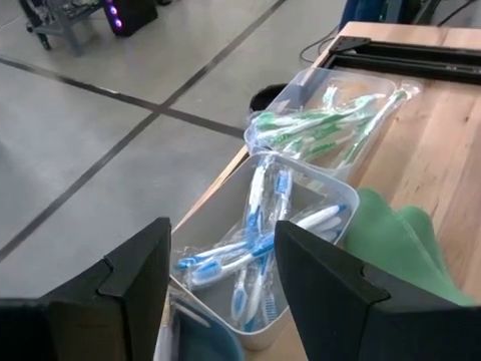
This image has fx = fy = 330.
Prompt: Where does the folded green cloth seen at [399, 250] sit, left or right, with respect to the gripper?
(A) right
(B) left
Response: A

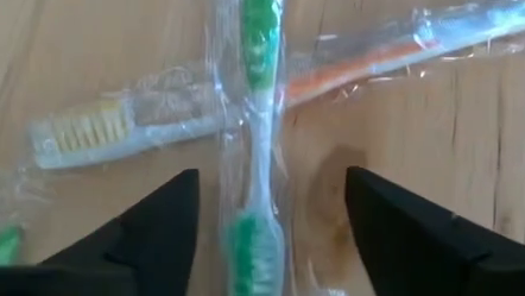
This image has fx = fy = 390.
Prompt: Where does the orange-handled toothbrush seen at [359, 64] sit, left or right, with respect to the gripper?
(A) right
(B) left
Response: A

